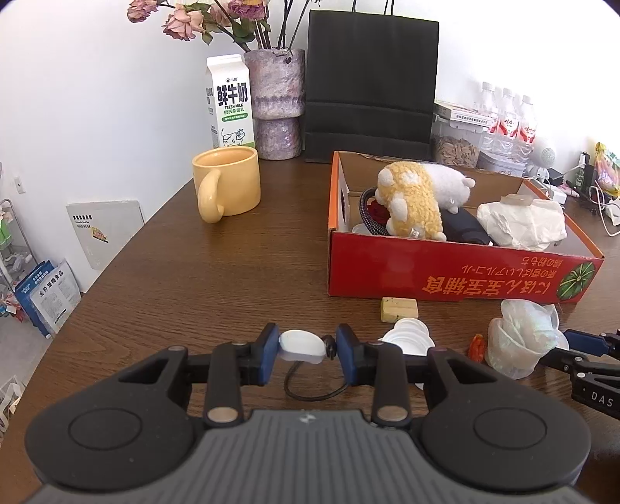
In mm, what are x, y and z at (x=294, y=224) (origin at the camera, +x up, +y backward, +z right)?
(45, -371, -18)

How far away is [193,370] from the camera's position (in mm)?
90

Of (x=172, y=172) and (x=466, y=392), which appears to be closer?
(x=466, y=392)

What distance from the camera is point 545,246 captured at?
0.234 metres

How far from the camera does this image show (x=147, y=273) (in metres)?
0.291

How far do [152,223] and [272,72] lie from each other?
1.152ft

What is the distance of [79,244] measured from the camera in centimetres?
96.2

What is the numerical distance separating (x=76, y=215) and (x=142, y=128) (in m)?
0.527

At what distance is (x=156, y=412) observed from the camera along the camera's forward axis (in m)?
0.054

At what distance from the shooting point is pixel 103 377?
183mm

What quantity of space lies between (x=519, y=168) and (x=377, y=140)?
1.095ft

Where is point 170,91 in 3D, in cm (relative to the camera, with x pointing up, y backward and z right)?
(43.7, -60.1, -35.9)

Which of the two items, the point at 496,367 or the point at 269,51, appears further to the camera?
the point at 269,51

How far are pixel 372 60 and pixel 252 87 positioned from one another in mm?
239

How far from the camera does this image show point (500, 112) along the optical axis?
19.88 inches

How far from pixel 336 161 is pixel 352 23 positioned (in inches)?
12.74

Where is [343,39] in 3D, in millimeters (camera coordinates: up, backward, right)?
(413, -427, 66)

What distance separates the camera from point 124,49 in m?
0.519

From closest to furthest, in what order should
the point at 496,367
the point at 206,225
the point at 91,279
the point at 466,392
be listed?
the point at 466,392 < the point at 496,367 < the point at 206,225 < the point at 91,279

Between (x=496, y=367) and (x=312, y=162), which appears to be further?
(x=312, y=162)

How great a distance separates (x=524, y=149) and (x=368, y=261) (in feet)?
2.083

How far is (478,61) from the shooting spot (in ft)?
1.546

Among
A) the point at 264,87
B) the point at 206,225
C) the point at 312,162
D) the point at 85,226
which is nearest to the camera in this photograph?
the point at 206,225
